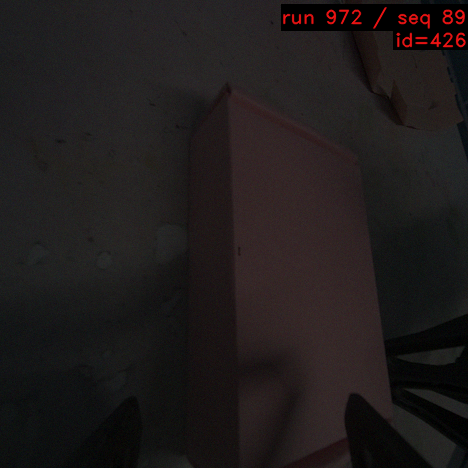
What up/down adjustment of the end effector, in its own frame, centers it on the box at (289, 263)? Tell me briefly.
You need 3.1 centimeters up.
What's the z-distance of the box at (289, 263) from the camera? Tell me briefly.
I'd say 11.8 centimeters.
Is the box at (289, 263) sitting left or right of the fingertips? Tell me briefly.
right
